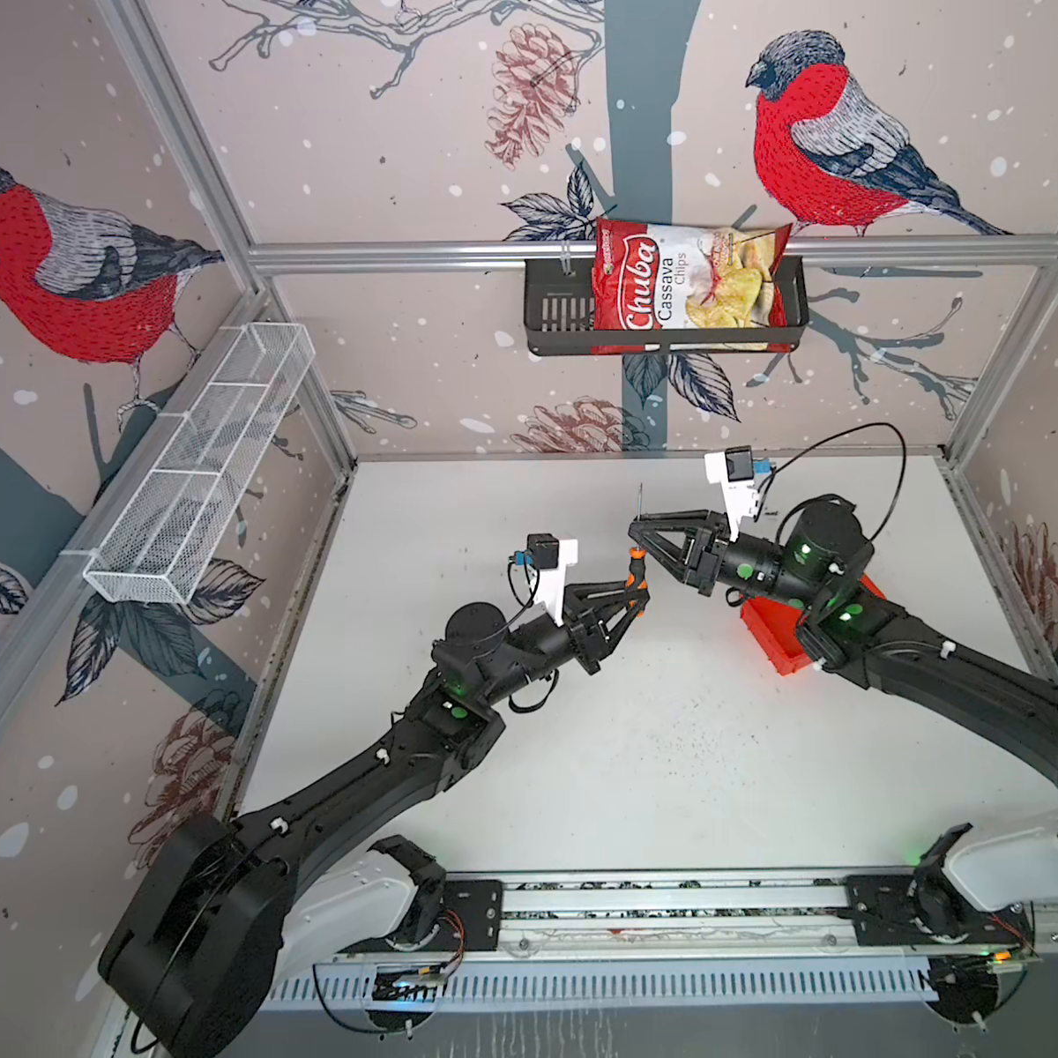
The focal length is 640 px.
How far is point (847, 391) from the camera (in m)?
1.186
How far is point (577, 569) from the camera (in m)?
0.653
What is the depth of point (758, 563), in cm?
63.8
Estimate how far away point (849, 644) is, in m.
0.590
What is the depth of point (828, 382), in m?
1.166
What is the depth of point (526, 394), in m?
1.174
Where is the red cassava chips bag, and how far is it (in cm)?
(675, 278), 88.8 cm
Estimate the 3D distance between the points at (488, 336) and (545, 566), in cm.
58.4
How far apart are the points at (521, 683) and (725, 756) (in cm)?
36.0
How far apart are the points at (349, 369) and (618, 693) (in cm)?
72.2
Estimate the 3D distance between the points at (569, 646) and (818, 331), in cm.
72.7
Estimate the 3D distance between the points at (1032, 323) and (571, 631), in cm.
90.2
